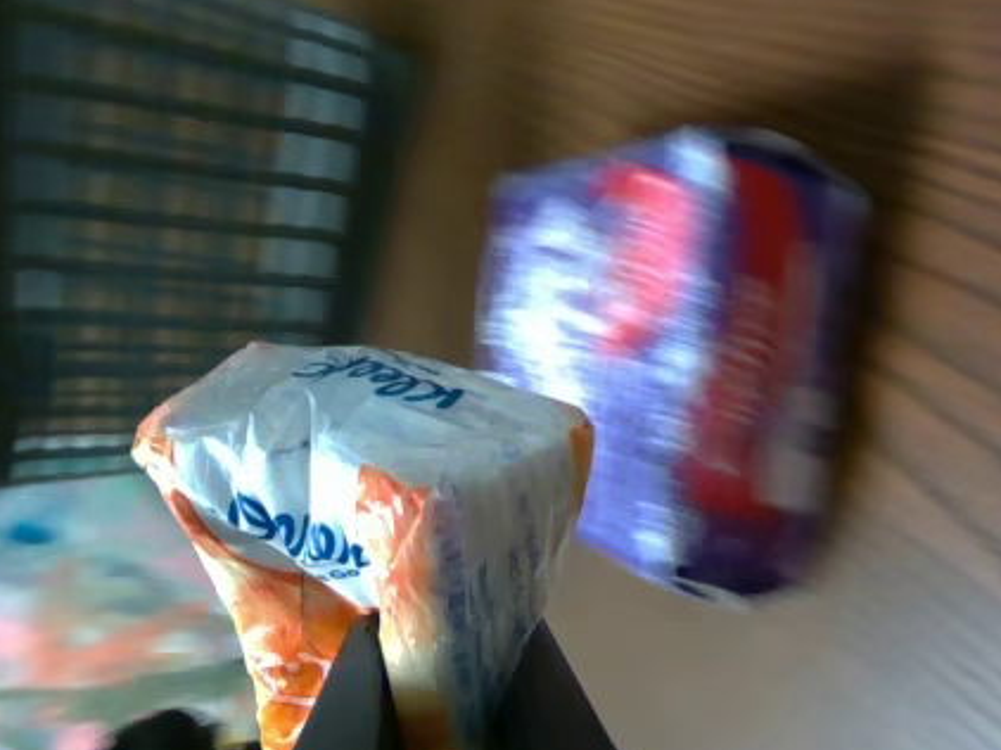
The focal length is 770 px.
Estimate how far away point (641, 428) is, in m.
0.216
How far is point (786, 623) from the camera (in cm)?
23.2
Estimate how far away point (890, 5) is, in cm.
21.1
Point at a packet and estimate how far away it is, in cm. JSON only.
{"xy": [670, 264], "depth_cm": 20.8}
